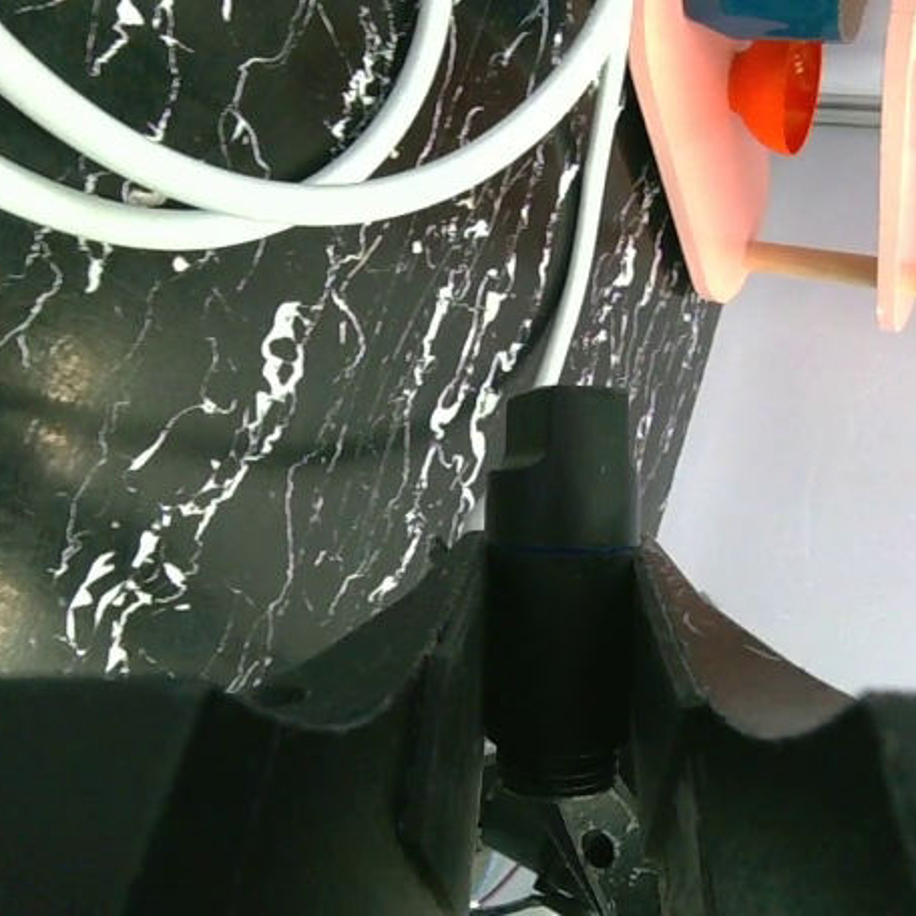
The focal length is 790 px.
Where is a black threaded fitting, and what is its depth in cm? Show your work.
Location: (561, 557)
Opposite edges: (561, 384), (561, 796)
Size in pixels = 796 - 384 = 412 px
Real size ≈ 6.2 cm
Distance from the camera = focal length * real size / size in pixels = 790 * 6.2 / 412 = 11.9 cm
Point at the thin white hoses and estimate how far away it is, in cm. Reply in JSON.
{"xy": [264, 207], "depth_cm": 24.9}
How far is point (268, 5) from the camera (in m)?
0.297
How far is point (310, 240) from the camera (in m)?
0.342
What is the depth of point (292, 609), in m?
0.385
